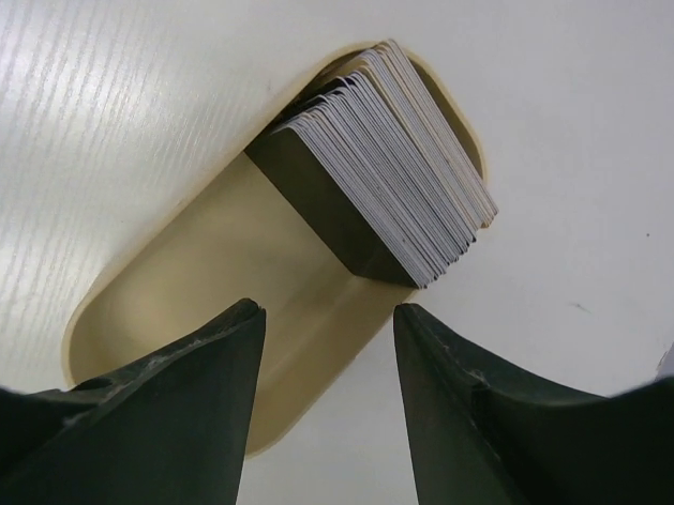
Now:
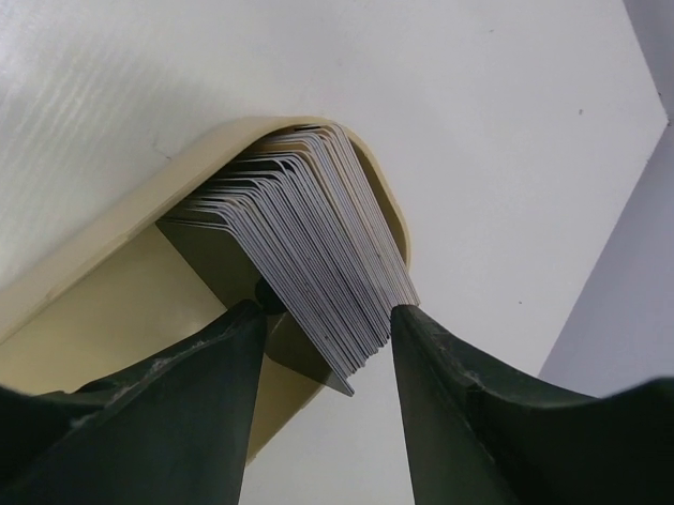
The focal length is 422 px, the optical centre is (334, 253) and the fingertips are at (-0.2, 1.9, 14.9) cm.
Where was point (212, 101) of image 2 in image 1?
[310, 43]
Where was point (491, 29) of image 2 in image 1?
out of view
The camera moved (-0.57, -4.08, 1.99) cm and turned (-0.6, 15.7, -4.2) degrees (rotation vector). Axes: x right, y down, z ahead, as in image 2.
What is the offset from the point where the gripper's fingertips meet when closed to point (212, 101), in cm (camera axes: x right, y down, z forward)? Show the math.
In image 1: (310, 43)
Lens distortion: small
Without the rotation = (310, 43) rotated by (0.6, -15.7, 4.2) degrees = (206, 21)
Shift in y = 21 − 101 = -80 px
Pixels from centre = 21 − 253 = -232 px
Depth = (focal length × move down − pixels from centre × move ahead) ÷ shift = (422 × (-4.08) − (-232) × 1.99) ÷ (-80) = (-1721.76 − (-461.68)) ÷ (-80) = -1260.08 ÷ (-80) = 15.8 cm
Right of the camera = (x − centre x) × depth ÷ focal length = (212 − 334) × 15.8 ÷ 422 = -4.6 cm
Down from the camera = (y − centre y) × depth ÷ focal length = (101 − 253) × 15.8 ÷ 422 = -5.7 cm
From the fingertips = (right, down, depth) − fingertips = (-4.6, -5.7, 15.8) − (-0.2, 1.9, 14.9) = (-4.4, -7.6, 0.9) cm
If I closed now, would that point be between the fingertips? no
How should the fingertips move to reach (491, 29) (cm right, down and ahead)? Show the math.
In image 1: out of view, so can't triangulate
Depth ≈ 22.7 cm
Right of the camera ≈ 8.5 cm
Down from the camera ≈ -12.2 cm
From the fingertips = (right, down, depth) − fingertips = (8.5, -12.2, 22.7) − (-0.2, 1.9, 14.9) = (8.7, -14.1, 7.8) cm
If I closed now, would that point be between the fingertips? no
